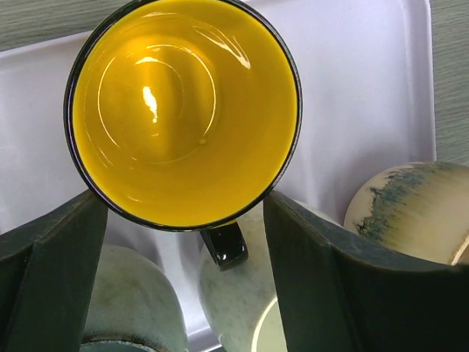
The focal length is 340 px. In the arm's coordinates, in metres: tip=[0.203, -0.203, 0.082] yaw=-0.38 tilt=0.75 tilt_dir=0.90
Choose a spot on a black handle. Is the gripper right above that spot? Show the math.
Black handle: pixel (225, 242)
Going straight down, the gripper lands at: (178, 188)
Error right in the picture ≈ 0.018 m
Error up in the picture ≈ -0.022 m
Picture right, in the arm's axes = (cos(yaw), sin(yaw)) = (cos(-0.38), sin(-0.38)) = (0.929, -0.371)
Picture up, in the arm's axes = (-sin(yaw), cos(yaw)) = (0.371, 0.929)
Move = error right × picture right + error up × picture up = 0.018 × (0.929, -0.371) + (-0.022) × (0.371, 0.929) = (0.009, -0.027) m
Goal = tip + move = (0.203, -0.203) + (0.009, -0.027) = (0.212, -0.230) m
Length of the move = √(0.009² + (-0.027)²) = 0.028 m
Lined up (within 0.02 m)? 0.028 ≥ 0.02, so no
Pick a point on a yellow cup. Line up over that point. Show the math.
Yellow cup: pixel (184, 102)
Going straight down, the gripper lands at: (178, 188)
Error right in the picture ≈ 0.012 m
Error up in the picture ≈ 0.039 m
Picture right, in the arm's axes = (cos(yaw), sin(yaw)) = (cos(-0.38), sin(-0.38)) = (0.929, -0.371)
Picture up, in the arm's axes = (-sin(yaw), cos(yaw)) = (0.371, 0.929)
Move = error right × picture right + error up × picture up = 0.012 × (0.929, -0.371) + 0.039 × (0.371, 0.929) = (0.026, 0.032) m
Goal = tip + move = (0.203, -0.203) + (0.026, 0.032) = (0.229, -0.171) m
Length of the move = √(0.026² + 0.032²) = 0.041 m
Lined up before moving (within 0.02 m)? 0.041 ≥ 0.02, so no
